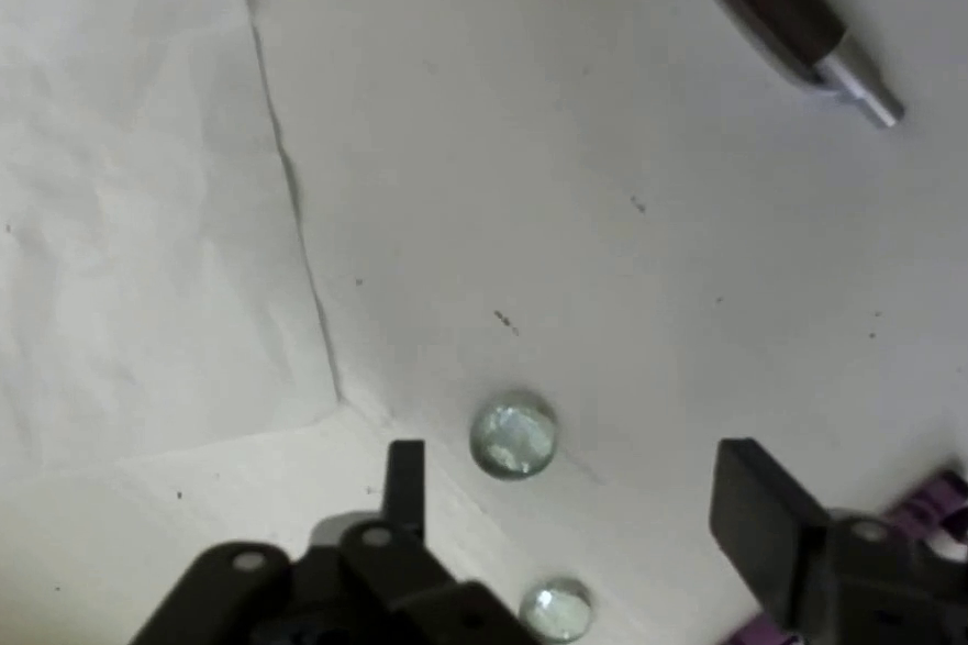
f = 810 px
- If the photo were rotated 90 degrees clockwise, would the larger-looking bead at (514, 434) appear above or below the purple crayon?
= above
- If the purple crayon were pushed directly away from the larger-looking bead at (514, 434), would it move to the left or right in the image?
= right
